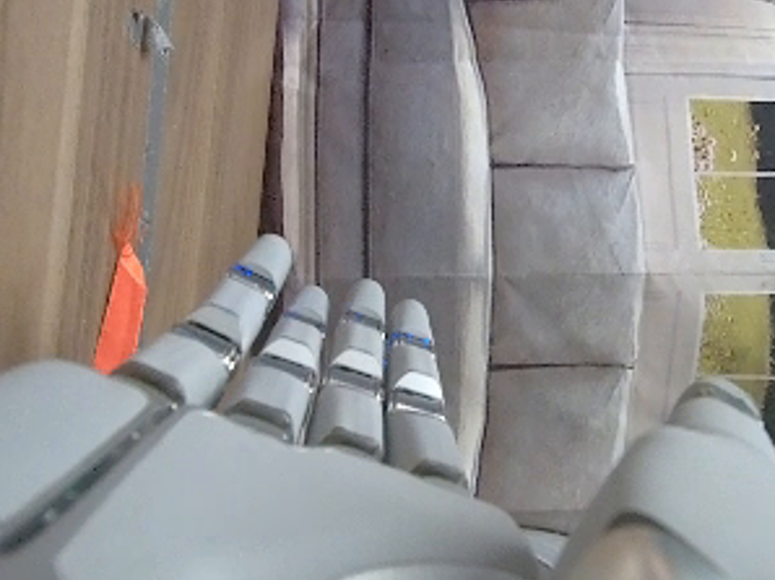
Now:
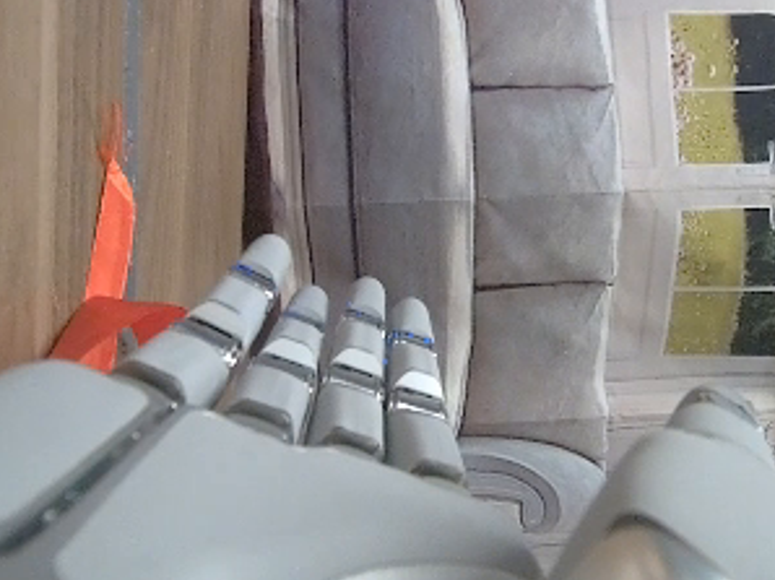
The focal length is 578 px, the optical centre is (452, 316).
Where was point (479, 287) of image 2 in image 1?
[494, 366]
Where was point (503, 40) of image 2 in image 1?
[524, 118]
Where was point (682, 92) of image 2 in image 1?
[703, 175]
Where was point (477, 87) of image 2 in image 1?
[497, 164]
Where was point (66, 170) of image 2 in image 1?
[76, 259]
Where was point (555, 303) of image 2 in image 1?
[573, 385]
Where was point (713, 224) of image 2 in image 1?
[737, 310]
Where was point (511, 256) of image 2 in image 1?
[528, 335]
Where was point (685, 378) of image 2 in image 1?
hidden
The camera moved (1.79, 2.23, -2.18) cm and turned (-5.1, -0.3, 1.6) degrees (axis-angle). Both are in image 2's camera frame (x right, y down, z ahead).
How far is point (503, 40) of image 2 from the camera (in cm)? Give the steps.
Same point in image 1: (524, 118)
Lens distortion: small, but non-square pixels can throw off triangulation
Depth: about 58.2 cm
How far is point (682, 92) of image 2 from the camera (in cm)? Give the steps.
Same point in image 1: (703, 175)
Lens distortion: small, but non-square pixels can throw off triangulation
Depth: about 59.5 cm
